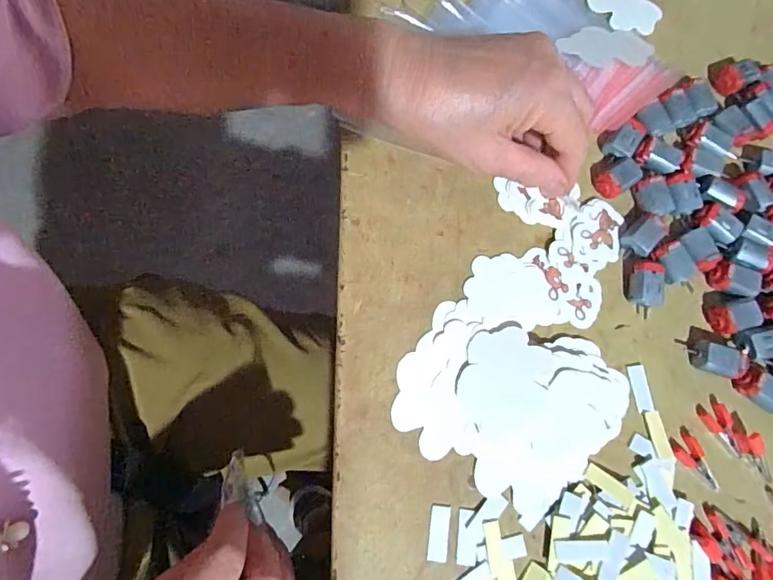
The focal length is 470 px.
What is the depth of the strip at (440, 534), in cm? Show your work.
Opposite edges: (441, 505), (436, 563)
True span: about 3.3 cm
Apparent span = sqrt((441 - 436)^2 + (563 - 505)^2) = 58 px
Depth = focal length * true span / apparent span = 470 * 3.3 / 58 = 26.7 cm
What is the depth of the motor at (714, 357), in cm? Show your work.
Opposite edges: (685, 344), (749, 364)
True span: about 4.2 cm
Apparent span = sqrt((749 - 685)^2 + (364 - 344)^2) = 67 px
Depth = focal length * true span / apparent span = 470 * 4.2 / 67 = 29.5 cm
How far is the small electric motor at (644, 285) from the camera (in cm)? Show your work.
Opposite edges: (644, 258), (644, 319)
True span: about 3.9 cm
Apparent span = 319 - 258 = 61 px
Depth = focal length * true span / apparent span = 470 * 3.9 / 61 = 30.0 cm
